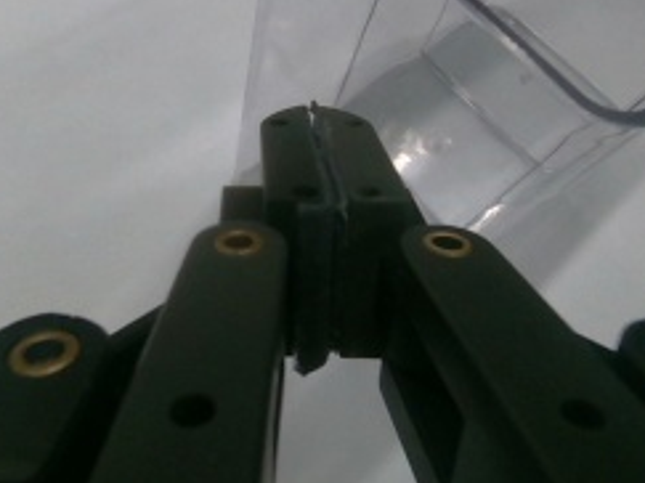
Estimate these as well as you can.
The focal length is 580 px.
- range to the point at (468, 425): 6 cm
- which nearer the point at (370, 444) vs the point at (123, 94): the point at (370, 444)
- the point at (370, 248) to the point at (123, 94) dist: 11 cm
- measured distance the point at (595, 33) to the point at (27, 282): 21 cm
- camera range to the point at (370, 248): 9 cm
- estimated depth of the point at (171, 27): 18 cm
